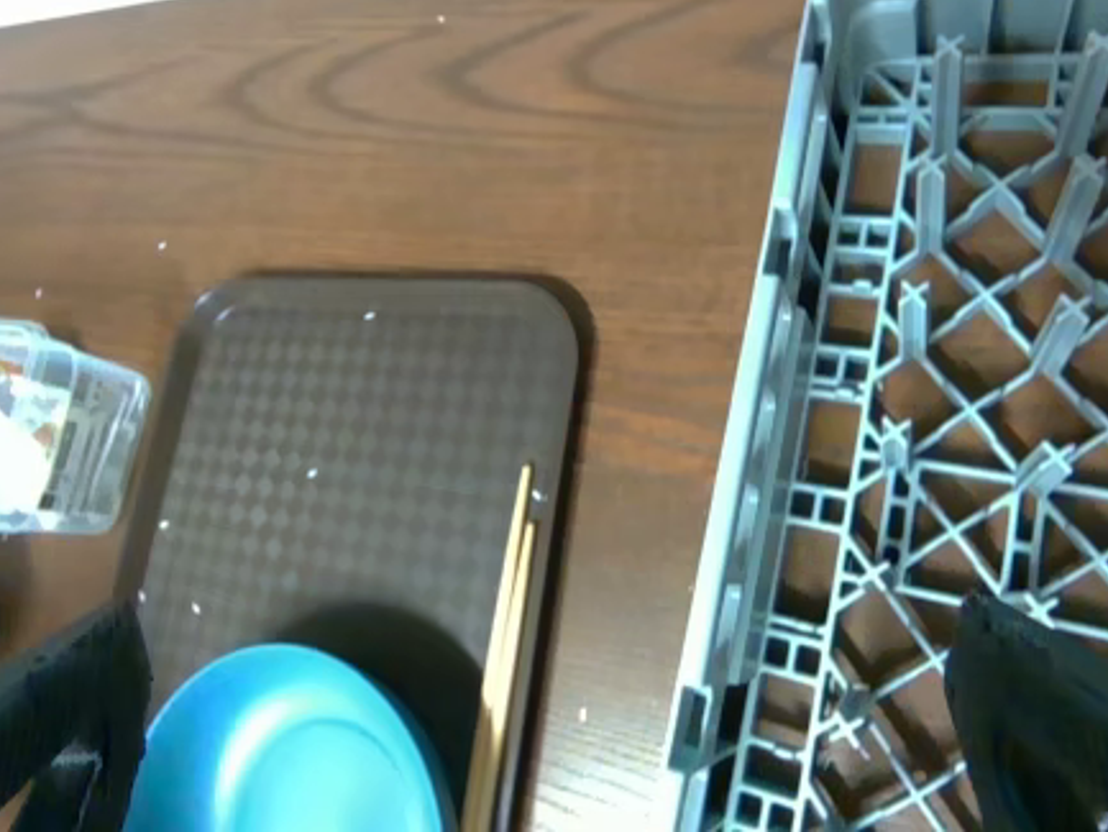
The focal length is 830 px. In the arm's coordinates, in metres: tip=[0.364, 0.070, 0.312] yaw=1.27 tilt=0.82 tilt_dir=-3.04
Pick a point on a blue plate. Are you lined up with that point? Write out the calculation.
Blue plate: pixel (287, 751)
Spot straight below the gripper: (829, 647)
Offset right in the picture ≈ -0.294 m
Offset up in the picture ≈ -0.057 m
Picture right, in the arm's axes = (cos(yaw), sin(yaw)) = (cos(1.27), sin(1.27)) = (0.296, 0.955)
Picture up, in the arm's axes = (-sin(yaw), cos(yaw)) = (-0.955, 0.296)
Move = offset right × picture right + offset up × picture up = -0.294 × (0.296, 0.955) + (-0.057) × (-0.955, 0.296) = (-0.033, -0.298) m
Goal = tip + move = (0.364, 0.070) + (-0.033, -0.298) = (0.331, -0.228) m
Distance to move = √((-0.033)² + (-0.298)²) = 0.300 m
Lined up (within 0.02 m)? 0.300 ≥ 0.02, so no
